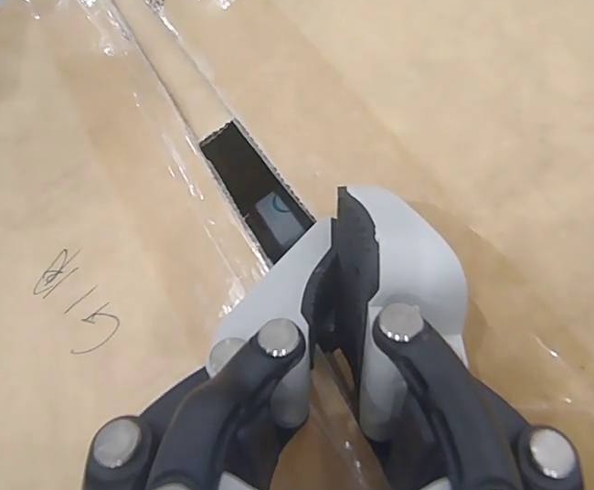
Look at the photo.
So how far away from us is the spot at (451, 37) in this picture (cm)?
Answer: 12.7 cm
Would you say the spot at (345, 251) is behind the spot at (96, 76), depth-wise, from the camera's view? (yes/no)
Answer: No
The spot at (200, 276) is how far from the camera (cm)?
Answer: 14.1 cm
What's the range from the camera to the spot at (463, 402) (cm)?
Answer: 6.9 cm
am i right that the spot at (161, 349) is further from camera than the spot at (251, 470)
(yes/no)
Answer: Yes
